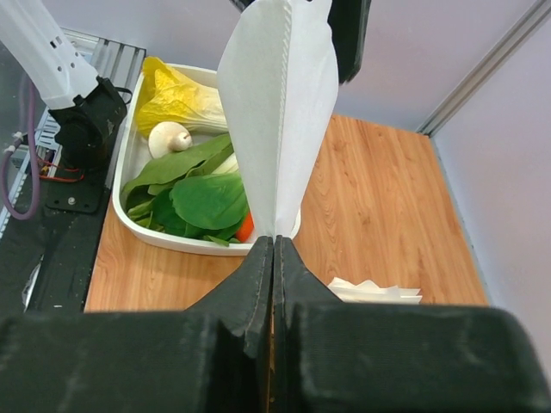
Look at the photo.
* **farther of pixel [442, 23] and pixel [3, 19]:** Pixel [442, 23].
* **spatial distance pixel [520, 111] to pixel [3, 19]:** 862 millimeters.
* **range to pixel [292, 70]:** 124 millimeters.
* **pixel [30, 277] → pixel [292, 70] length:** 494 millimeters.
